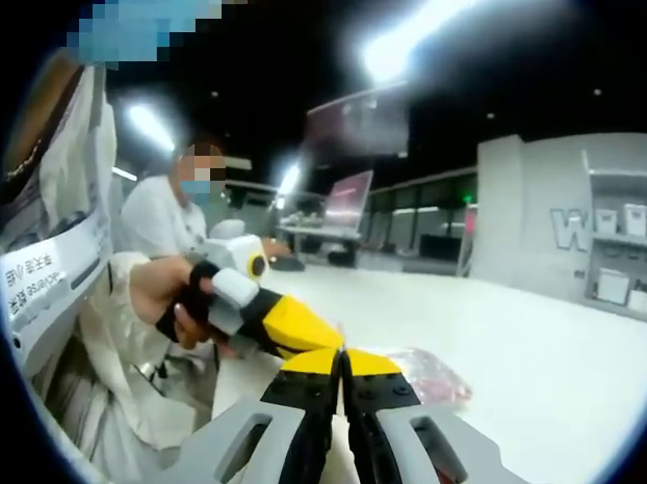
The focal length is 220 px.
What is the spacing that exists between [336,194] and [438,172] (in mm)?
3118

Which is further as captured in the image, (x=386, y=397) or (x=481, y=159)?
(x=481, y=159)

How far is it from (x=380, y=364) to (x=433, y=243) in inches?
136.32

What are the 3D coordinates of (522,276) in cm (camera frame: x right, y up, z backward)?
(216.4, -36.7, -165.7)

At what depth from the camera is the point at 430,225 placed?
3.491m

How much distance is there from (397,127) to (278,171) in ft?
12.912

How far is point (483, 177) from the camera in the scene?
2.296 m

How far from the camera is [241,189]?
13.073ft

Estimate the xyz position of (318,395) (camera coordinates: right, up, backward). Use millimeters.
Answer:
(-2, -58, -69)

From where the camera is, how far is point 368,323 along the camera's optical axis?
0.939 ft

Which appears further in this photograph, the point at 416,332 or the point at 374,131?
the point at 374,131

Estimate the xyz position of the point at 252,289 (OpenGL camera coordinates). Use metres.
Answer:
(-0.048, -0.031, -0.140)

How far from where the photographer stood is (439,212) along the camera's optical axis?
335.5 cm

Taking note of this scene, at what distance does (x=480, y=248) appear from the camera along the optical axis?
2.262 m

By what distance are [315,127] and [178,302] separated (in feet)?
3.402

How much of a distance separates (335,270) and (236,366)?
2.056 ft

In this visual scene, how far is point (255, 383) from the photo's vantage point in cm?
12.9

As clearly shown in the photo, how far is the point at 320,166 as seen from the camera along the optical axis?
949mm

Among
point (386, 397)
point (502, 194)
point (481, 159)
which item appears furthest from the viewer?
point (481, 159)

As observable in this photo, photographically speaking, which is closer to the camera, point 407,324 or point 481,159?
point 407,324

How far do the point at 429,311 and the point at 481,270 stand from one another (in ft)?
8.256

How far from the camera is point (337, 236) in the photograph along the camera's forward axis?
2.443 ft

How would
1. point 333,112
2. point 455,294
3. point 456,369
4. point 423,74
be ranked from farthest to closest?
point 423,74
point 333,112
point 455,294
point 456,369
